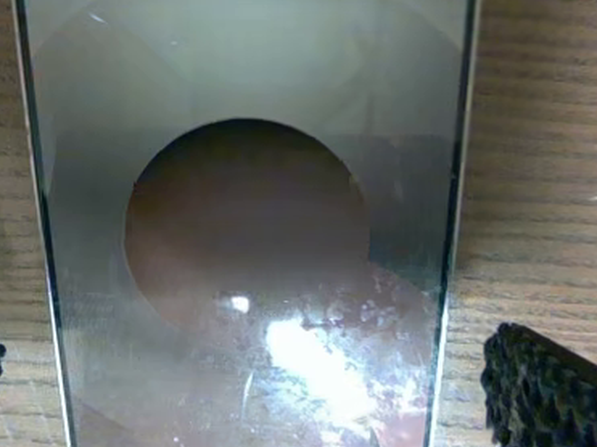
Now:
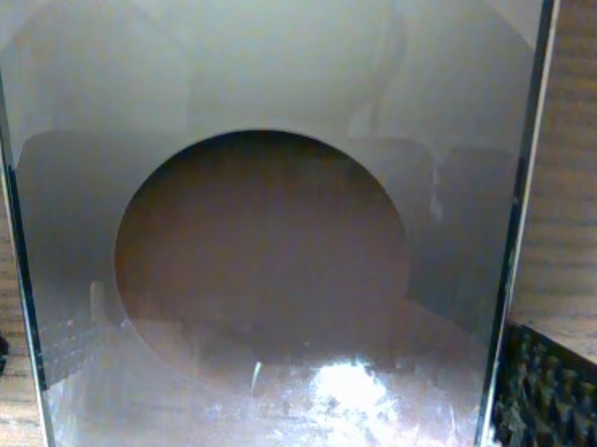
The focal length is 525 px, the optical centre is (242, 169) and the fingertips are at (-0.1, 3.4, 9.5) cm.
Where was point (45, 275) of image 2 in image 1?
[66, 249]
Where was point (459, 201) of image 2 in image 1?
[407, 178]
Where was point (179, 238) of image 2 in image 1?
[178, 212]
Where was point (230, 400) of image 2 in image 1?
[221, 353]
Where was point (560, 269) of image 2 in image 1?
[499, 239]
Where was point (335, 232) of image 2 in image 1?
[307, 205]
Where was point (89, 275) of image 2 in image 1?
[102, 249]
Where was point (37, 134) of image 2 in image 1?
[62, 128]
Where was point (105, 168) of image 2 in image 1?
[117, 153]
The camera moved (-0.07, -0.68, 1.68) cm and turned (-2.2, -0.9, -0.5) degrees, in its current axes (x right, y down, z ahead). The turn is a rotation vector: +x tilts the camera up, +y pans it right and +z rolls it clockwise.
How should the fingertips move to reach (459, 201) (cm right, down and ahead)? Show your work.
Same point in image 1: (407, 178)
Lens distortion: small
With the camera's turn undone = (407, 178) rotated by (2.2, 0.9, 0.5) degrees = (416, 159)
Shift in x = 416 - 459 = -43 px
Pixels from centre = 416 - 242 = 174 px
Depth = (focal length · move right - pixels from centre · move ahead) / shift = (525 · (-0.07) - 174 · 1.68) / (-43) = (-36.75 - 292.32) / (-43) = -329.07 / (-43) = 7.7 cm
Right of the camera = (x - centre x) · depth / focal length = (459 - 242) · 7.7 / 525 = 3.2 cm
Down from the camera = (y - centre y) · depth / focal length = (201 - 169) · 7.7 / 525 = 0.5 cm
Offset = (right, down, depth) - fingertips = (3.2, 0.5, 7.7) - (-0.1, 3.4, 9.5) = (3.3, -2.9, -1.8) cm
Between the fingers? no
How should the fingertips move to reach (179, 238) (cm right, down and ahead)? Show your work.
Same point in image 1: (178, 212)
Lens distortion: small
With the camera's turn undone = (178, 212) rotated by (2.2, 0.9, 0.5) degrees = (186, 191)
Shift in y = 191 - 238 = -47 px
Pixels from centre = 191 - 169 = 22 px
Depth = (focal length · move down - pixels from centre · move ahead) / shift = (525 · (-0.68) - 22 · 1.68) / (-47) = (-357 - 36.96) / (-47) = -393.96 / (-47) = 8.4 cm
Right of the camera = (x - centre x) · depth / focal length = (179 - 242) · 8.4 / 525 = -1.0 cm
Down from the camera = (y - centre y) · depth / focal length = (238 - 169) · 8.4 / 525 = 1.1 cm
Offset = (right, down, depth) - fingertips = (-1.0, 1.1, 8.4) - (-0.1, 3.4, 9.5) = (-0.9, -2.3, -1.1) cm
Between the fingers? no
